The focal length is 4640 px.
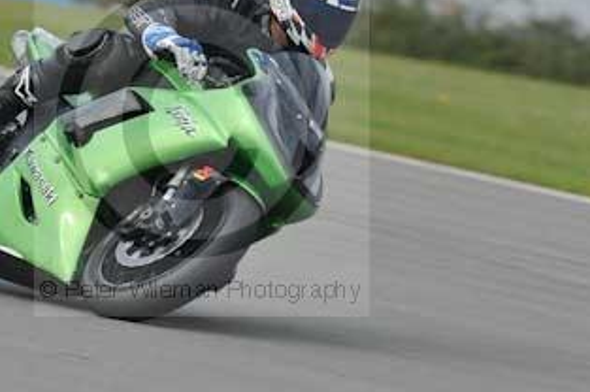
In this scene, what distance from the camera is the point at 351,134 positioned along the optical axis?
74.2 feet

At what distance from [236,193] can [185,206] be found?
17cm

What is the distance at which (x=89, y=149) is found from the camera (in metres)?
15.5

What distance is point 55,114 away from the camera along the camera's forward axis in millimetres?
16110

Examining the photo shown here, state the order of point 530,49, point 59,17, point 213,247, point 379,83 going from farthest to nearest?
point 530,49 → point 379,83 → point 59,17 → point 213,247

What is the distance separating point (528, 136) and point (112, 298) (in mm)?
20787

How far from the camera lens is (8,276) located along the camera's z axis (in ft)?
52.7

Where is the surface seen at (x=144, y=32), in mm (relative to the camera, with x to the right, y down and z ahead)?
(-499, -539, 15340)

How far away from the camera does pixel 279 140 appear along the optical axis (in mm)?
15157

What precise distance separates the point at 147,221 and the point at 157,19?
78cm

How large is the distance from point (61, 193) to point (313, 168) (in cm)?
85

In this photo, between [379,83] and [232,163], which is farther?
[379,83]

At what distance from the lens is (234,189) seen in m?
15.1

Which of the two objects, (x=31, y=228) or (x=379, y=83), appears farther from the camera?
(x=379, y=83)

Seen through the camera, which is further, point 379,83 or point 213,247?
point 379,83

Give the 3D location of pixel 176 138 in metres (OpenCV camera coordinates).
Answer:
(-0.38, -0.19, 15.03)

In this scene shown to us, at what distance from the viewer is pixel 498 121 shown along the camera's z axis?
124 ft

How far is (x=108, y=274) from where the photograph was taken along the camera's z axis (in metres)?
15.4

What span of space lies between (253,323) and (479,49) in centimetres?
3491

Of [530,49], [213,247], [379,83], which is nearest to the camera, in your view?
[213,247]

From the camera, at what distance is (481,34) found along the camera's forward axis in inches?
2039

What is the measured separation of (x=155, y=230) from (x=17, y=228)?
0.82m

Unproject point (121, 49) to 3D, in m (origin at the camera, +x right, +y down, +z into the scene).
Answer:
(-0.59, -0.50, 15.84)
